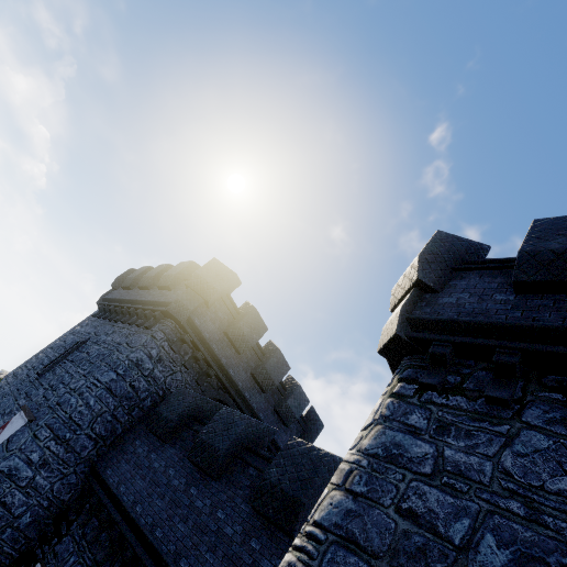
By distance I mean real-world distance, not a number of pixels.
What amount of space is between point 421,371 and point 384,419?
118cm

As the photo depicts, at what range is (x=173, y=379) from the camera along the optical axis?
14195mm

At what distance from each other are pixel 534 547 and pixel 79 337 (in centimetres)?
1970

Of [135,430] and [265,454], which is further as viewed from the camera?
[135,430]

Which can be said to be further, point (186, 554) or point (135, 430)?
point (135, 430)

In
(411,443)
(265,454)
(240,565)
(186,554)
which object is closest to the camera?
(411,443)

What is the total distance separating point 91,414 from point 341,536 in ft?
35.2

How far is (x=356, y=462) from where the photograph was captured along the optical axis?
5.39 meters

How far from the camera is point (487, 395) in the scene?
5.26 metres

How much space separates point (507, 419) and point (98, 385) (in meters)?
12.4

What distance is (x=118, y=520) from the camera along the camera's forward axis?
370 inches

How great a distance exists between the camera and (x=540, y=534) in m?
3.78

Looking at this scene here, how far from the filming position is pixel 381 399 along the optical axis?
250 inches

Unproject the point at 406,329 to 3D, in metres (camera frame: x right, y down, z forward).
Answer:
(2.37, 0.91, 6.90)

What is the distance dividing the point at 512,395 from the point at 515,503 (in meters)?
1.58

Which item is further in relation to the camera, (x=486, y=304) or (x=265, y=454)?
(x=265, y=454)

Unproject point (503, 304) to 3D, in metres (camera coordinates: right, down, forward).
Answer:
(3.83, 0.40, 6.28)

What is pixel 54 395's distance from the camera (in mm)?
13003

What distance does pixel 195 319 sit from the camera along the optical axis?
14426 millimetres

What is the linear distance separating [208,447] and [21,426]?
7.54m

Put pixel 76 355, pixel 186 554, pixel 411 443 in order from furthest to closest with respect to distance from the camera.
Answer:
pixel 76 355 > pixel 186 554 > pixel 411 443

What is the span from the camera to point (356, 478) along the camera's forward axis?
5163 millimetres

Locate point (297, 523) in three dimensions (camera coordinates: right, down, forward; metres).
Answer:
(0.27, 4.85, 6.86)
